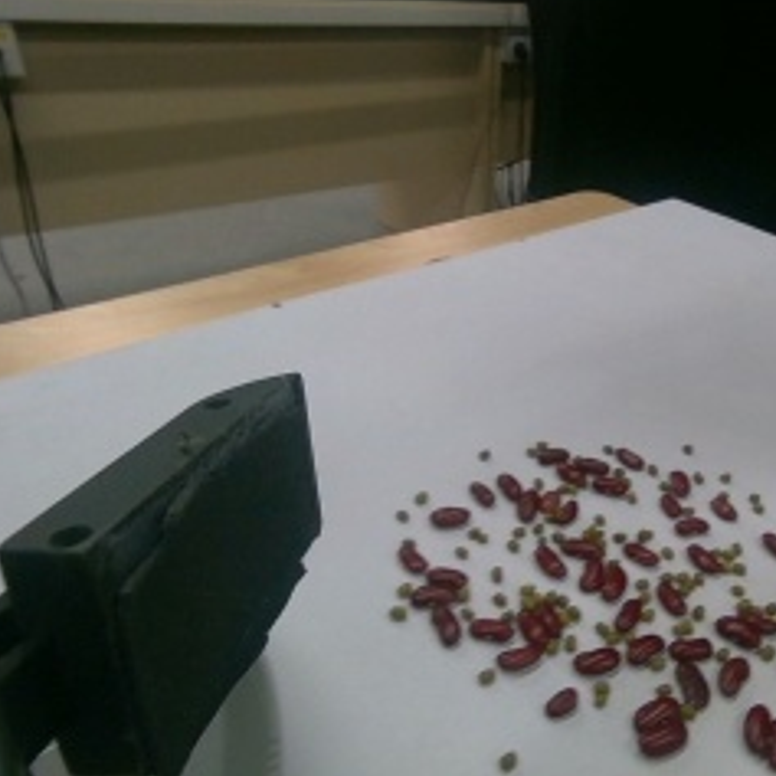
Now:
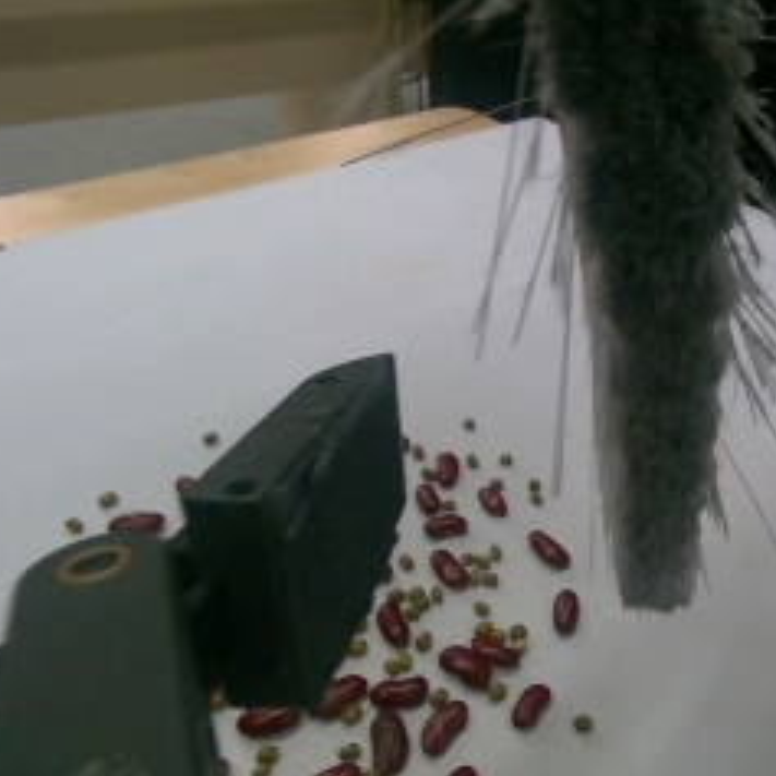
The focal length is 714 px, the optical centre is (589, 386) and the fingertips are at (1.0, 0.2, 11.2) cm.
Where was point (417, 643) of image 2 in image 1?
[693, 613]
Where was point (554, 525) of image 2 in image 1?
out of view
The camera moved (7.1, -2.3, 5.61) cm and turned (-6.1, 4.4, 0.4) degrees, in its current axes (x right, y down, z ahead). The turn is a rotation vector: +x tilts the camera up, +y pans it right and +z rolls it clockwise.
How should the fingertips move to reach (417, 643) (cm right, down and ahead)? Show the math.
Same point in image 1: (693, 613)
Lens distortion: small
With the camera's turn undone = (693, 613) rotated by (6.1, -4.4, -0.4) degrees = (637, 530)
Parallax in x = 637 - 417 = 220 px
Pixels from centre = 637 - 589 = 48 px
Depth = (focal length * move right - pixels from centre * move ahead) / parallax = (714 * 7.1 - 48 * 5.61) / 220 = (5069.4 - 269.28) / 220 = 4800.12 / 220 = 21.8 cm
Right of the camera = (x - centre x) * depth / focal length = (417 - 589) * 21.8 / 714 = -5.3 cm
Down from the camera = (y - centre y) * depth / focal length = (643 - 386) * 21.8 / 714 = 7.8 cm
Offset = (right, down, depth) - fingertips = (-5.3, 7.8, 21.8) - (1.0, 0.2, 11.2) = (-6.3, 7.6, 10.6) cm
Between the fingers? no
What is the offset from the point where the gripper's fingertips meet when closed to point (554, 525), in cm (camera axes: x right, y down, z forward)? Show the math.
Same point in image 1: out of view, so can't triangulate
Estimated depth: about 26.1 cm
Right of the camera = (x - centre x) * depth / focal length = (554 - 589) * 26.1 / 714 = -1.3 cm
Down from the camera = (y - centre y) * depth / focal length = (525 - 386) * 26.1 / 714 = 5.1 cm
Offset = (right, down, depth) - fingertips = (-1.3, 5.1, 26.1) - (1.0, 0.2, 11.2) = (-2.3, 4.9, 14.9) cm
Between the fingers? no
